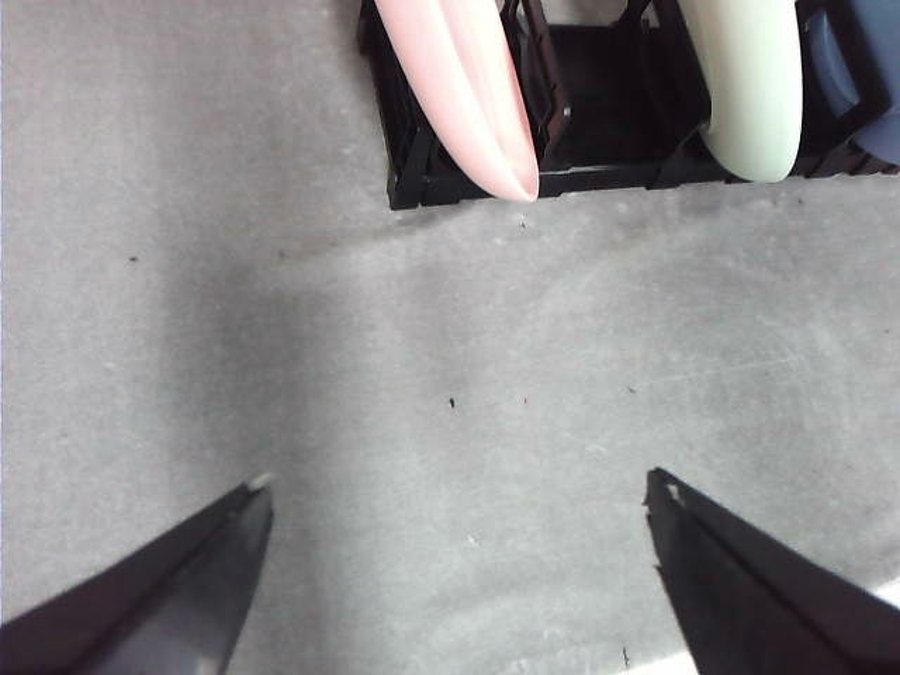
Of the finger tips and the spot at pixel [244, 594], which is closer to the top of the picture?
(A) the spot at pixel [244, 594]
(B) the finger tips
(B) the finger tips
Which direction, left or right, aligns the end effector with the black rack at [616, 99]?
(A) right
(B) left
(A) right
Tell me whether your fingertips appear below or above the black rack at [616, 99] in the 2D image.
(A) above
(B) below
(B) below
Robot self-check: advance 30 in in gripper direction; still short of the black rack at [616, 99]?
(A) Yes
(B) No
(B) No
